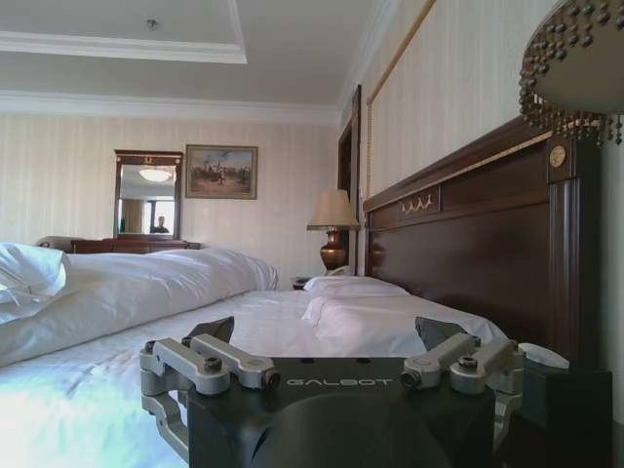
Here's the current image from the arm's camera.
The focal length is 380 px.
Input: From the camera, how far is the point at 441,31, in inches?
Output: Along the camera's viewing axis, the point at 441,31 is 61.6 inches out.
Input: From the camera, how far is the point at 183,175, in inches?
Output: Along the camera's viewing axis, the point at 183,175 is 166.4 inches out.
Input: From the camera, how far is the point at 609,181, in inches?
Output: Along the camera's viewing axis, the point at 609,181 is 27.9 inches out.
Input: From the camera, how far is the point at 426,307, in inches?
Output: Along the camera's viewing axis, the point at 426,307 is 43.4 inches out.
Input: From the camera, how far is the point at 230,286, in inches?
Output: Along the camera's viewing axis, the point at 230,286 is 79.0 inches out.
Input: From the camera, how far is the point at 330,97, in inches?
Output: Along the camera's viewing axis, the point at 330,97 is 162.1 inches out.
